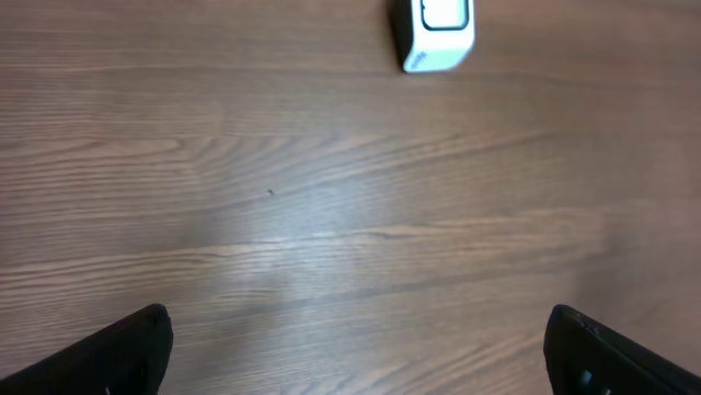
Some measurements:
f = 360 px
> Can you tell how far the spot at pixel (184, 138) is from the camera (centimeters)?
40.3 centimeters
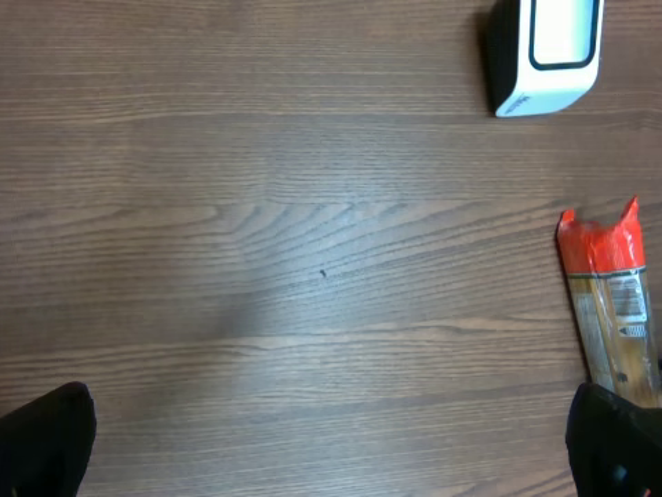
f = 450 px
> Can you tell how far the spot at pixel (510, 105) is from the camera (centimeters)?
45.6 centimeters
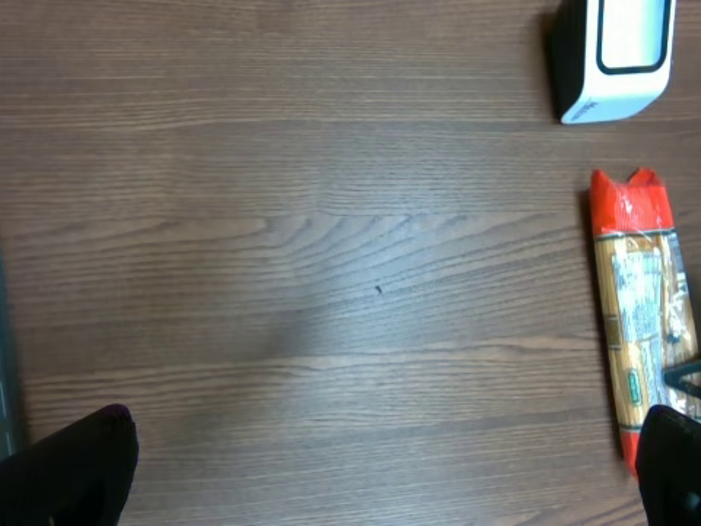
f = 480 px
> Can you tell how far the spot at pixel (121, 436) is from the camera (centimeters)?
8.9 centimeters
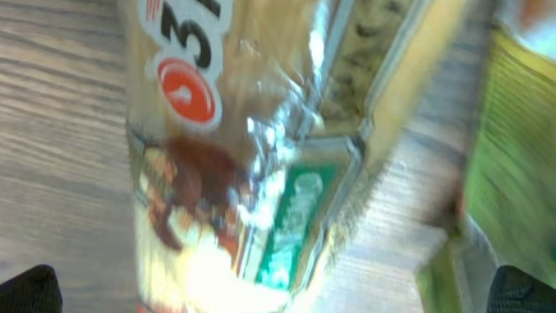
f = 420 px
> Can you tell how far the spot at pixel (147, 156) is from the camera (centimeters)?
11.0 centimeters
